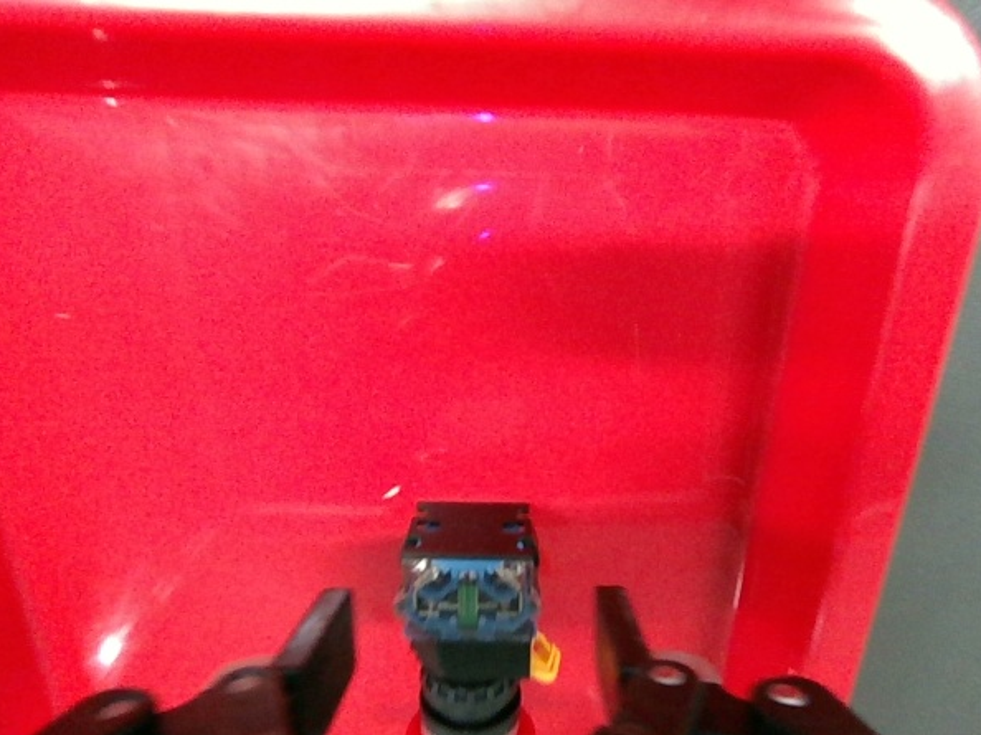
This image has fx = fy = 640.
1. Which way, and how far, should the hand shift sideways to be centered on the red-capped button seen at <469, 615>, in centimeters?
Left 0.1cm.
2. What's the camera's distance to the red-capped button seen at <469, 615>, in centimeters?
16.0cm.
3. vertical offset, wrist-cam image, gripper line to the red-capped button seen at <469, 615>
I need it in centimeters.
Up 0.9cm.
